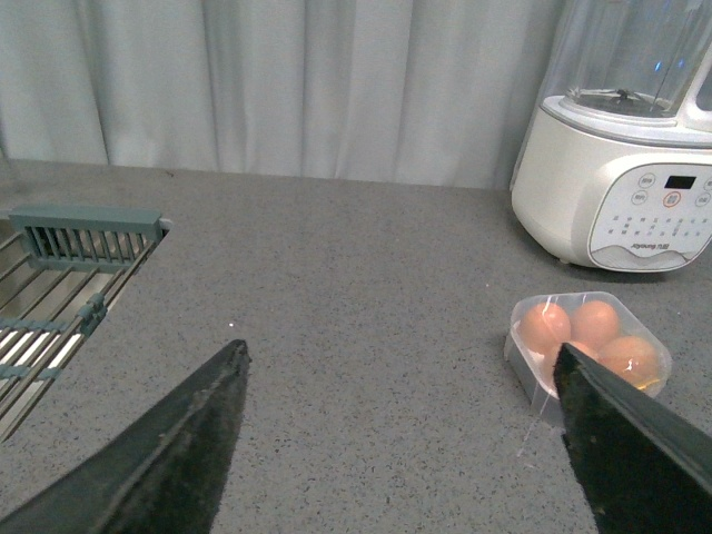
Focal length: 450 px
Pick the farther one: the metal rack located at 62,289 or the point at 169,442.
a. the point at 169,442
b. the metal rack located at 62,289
b
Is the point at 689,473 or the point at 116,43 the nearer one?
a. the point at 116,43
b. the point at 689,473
b
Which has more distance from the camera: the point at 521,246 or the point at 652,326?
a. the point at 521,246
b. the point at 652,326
a
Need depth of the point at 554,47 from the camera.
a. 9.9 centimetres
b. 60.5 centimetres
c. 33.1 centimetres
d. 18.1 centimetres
b
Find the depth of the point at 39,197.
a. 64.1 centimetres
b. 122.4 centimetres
a
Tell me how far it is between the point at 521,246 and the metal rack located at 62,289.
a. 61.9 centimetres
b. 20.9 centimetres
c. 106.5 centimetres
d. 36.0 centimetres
a
